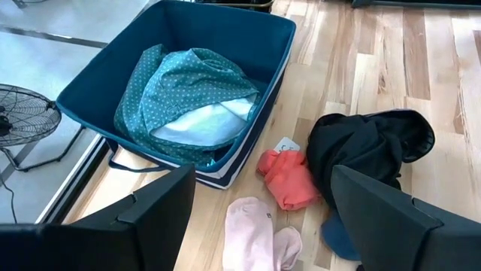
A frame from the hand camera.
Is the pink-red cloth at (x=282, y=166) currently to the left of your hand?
nope

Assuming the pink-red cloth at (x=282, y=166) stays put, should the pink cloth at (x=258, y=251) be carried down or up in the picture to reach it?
up

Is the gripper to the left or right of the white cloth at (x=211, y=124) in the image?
right

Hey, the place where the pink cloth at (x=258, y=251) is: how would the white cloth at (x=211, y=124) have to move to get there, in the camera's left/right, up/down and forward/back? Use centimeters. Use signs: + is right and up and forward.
+6.8, -16.8, -6.0

